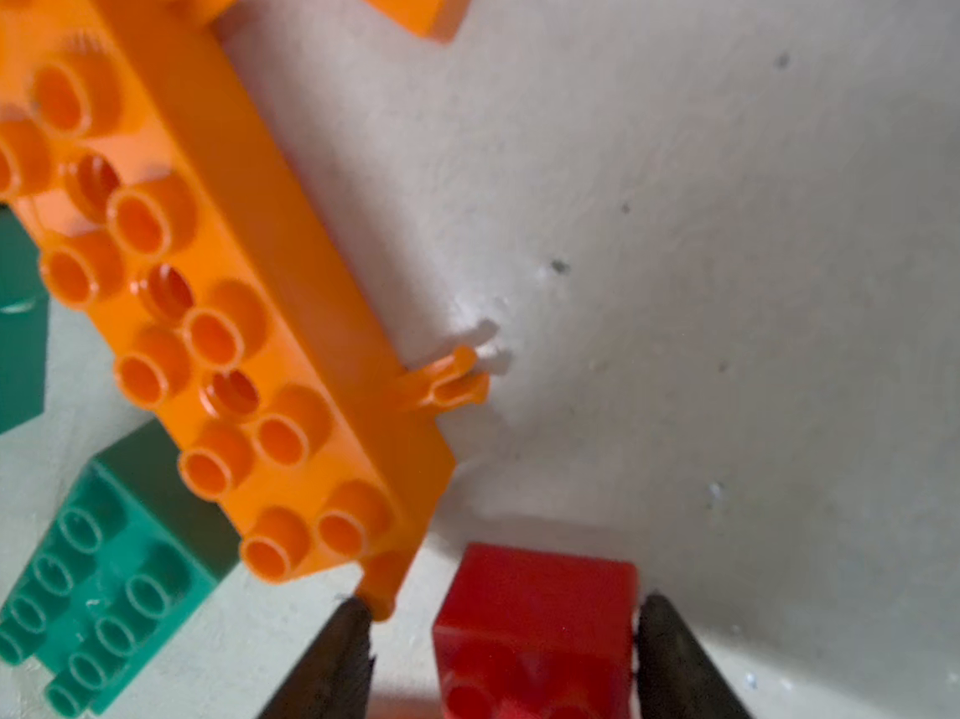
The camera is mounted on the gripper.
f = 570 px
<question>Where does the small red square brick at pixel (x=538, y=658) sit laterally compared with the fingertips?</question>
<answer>0.2 inches right</answer>
